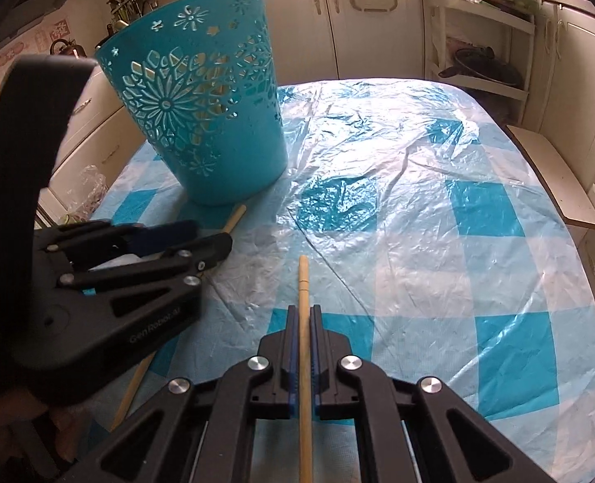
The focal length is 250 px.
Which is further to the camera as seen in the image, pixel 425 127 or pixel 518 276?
pixel 425 127

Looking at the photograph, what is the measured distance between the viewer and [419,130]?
0.224 meters

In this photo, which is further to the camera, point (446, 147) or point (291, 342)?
point (446, 147)

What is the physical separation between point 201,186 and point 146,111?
0.257 ft

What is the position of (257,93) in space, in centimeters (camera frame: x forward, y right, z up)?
(15.3, -2.8, 10.3)

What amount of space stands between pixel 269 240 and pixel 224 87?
0.107 meters

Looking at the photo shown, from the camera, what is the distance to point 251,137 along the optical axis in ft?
0.564

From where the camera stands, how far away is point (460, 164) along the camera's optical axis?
0.605 ft

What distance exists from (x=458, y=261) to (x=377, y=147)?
0.132 metres

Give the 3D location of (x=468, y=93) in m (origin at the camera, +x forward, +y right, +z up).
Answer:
(0.619, 0.580, 0.522)

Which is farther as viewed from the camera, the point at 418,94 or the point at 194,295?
the point at 418,94

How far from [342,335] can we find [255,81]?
0.162 metres

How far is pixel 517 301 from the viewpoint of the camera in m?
0.103

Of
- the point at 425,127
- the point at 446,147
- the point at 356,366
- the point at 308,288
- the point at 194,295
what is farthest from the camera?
the point at 425,127

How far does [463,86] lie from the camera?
0.580m

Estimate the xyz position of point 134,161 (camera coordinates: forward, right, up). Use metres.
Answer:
(0.303, -0.238, 0.118)

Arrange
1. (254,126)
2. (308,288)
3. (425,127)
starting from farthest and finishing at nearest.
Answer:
(425,127) > (254,126) > (308,288)

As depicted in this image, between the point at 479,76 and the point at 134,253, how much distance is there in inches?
38.46

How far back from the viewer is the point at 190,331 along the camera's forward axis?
5.47 inches

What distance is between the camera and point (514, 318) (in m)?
0.098

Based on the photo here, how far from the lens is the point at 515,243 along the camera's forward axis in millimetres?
127

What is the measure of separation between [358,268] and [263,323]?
6.3 centimetres

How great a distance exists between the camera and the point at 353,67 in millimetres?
870
